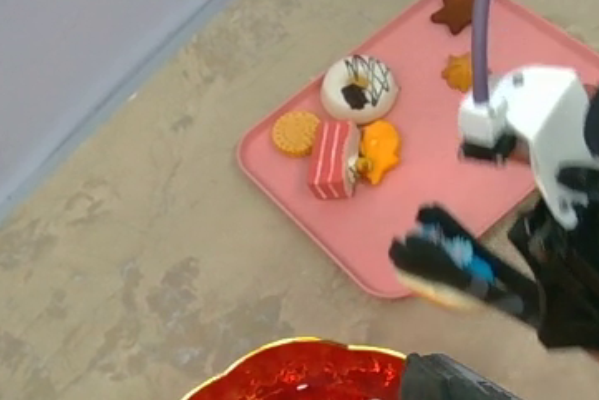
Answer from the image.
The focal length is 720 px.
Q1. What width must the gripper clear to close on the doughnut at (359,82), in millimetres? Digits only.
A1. 69

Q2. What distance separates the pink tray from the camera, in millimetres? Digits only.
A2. 616

